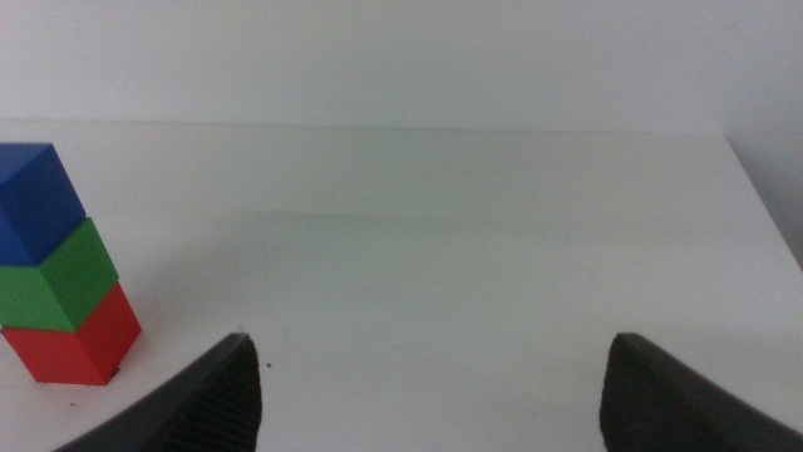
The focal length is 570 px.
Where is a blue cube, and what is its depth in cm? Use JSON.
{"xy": [43, 212], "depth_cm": 30.8}
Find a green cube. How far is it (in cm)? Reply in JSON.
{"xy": [54, 290], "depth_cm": 32.1}
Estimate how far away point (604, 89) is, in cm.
59.9
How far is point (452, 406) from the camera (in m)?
0.351
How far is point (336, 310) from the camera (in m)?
0.416
